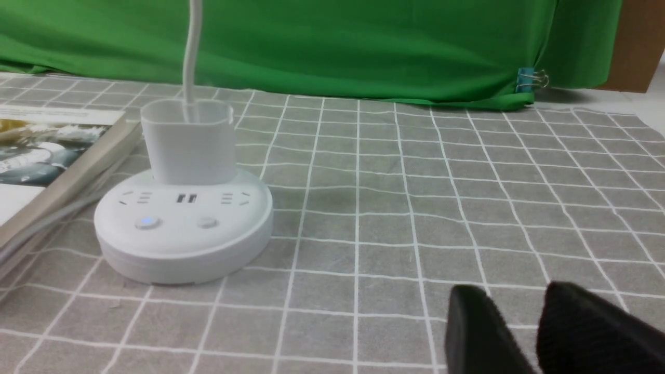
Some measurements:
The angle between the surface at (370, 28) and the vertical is 1°.
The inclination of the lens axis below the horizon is 33°.
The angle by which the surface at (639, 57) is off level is 88°.
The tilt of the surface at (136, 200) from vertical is 89°.
